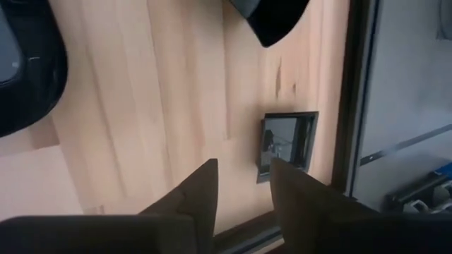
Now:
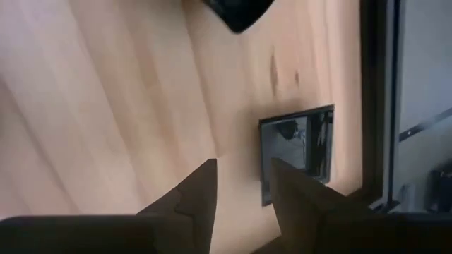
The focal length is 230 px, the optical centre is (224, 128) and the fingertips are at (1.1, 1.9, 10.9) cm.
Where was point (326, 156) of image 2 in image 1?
[308, 152]
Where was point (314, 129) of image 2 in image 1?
[301, 128]
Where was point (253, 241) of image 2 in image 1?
[248, 213]
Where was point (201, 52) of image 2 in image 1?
[230, 55]
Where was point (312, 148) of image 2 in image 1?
[298, 143]
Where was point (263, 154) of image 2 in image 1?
[262, 143]
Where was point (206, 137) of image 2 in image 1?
[222, 121]
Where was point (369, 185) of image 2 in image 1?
[336, 180]
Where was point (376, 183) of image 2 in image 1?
[342, 180]
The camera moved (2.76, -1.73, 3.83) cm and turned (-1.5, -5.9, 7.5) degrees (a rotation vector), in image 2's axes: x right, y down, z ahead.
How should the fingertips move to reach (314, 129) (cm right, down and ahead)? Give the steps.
In image 1: (301, 128)
Lens distortion: small
Without the rotation = (301, 128) rotated by (1.5, 5.9, -7.5) degrees = (327, 110)
Parallax in y = 110 - 129 = -19 px
Pixels from centre = 110 - 128 = -18 px
Depth = (focal length · move down - pixels from centre · move ahead) / parallax = (230 · (-1.73) - (-18) · 3.83) / (-19) = (-397.9 - (-68.94)) / (-19) = -328.96 / (-19) = 17.3 cm
Right of the camera = (x - centre x) · depth / focal length = (314 - 224) · 17.3 / 230 = 6.8 cm
Down from the camera = (y - centre y) · depth / focal length = (129 - 128) · 17.3 / 230 = 0.1 cm
From the fingertips = (right, down, depth) - fingertips = (6.8, 0.1, 17.3) - (1.1, 1.9, 10.9) = (5.7, -1.8, 6.4) cm
Between the fingers? no
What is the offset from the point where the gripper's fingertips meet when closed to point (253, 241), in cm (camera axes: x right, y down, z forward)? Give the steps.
In image 1: (248, 213)
Lens distortion: small
Without the rotation = (248, 213) rotated by (1.5, 5.9, -7.5) degrees = (283, 202)
Parallax in y = 202 - 241 = -39 px
Pixels from centre = 202 - 128 = 74 px
Depth = (focal length · move down - pixels from centre · move ahead) / parallax = (230 · (-1.73) - 74 · 3.83) / (-39) = (-397.9 - 283.42) / (-39) = -681.32 / (-39) = 17.5 cm
Right of the camera = (x - centre x) · depth / focal length = (253 - 224) · 17.5 / 230 = 2.2 cm
Down from the camera = (y - centre y) · depth / focal length = (241 - 128) · 17.5 / 230 = 8.6 cm
From the fingertips = (right, down, depth) - fingertips = (2.2, 8.6, 17.5) - (1.1, 1.9, 10.9) = (1.1, 6.7, 6.6) cm
Between the fingers? no
